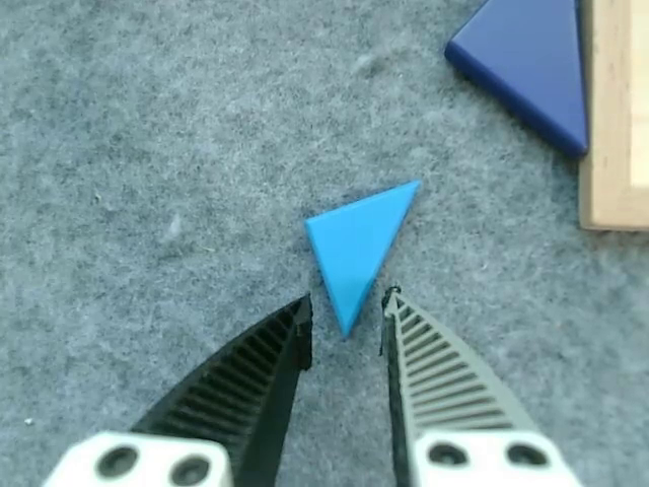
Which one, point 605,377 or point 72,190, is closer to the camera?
point 605,377

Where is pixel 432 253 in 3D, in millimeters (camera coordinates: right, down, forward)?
(31, 3, 132)

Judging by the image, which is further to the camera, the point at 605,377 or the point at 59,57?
the point at 59,57

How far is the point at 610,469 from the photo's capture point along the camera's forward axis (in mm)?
121

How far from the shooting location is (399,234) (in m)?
0.134

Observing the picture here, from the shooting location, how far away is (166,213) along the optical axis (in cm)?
14.5

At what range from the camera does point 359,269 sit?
12.7 cm

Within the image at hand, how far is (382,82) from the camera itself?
13.8 cm

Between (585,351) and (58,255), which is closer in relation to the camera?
(585,351)

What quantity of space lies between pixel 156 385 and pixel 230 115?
87 mm

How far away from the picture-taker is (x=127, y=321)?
144mm

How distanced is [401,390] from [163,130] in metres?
0.109

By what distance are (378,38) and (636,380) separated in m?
0.120

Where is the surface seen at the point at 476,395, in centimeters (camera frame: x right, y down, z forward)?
(2.9, 2.8, 8.6)

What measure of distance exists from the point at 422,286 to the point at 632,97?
74 millimetres

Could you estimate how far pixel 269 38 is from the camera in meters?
0.144

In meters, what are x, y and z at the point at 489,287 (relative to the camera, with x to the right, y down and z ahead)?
(0.046, 0.012, 0.129)

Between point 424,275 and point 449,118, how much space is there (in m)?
0.047

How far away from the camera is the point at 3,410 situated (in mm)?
148

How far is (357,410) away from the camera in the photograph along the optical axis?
132mm

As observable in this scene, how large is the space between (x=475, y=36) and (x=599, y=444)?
0.115 metres
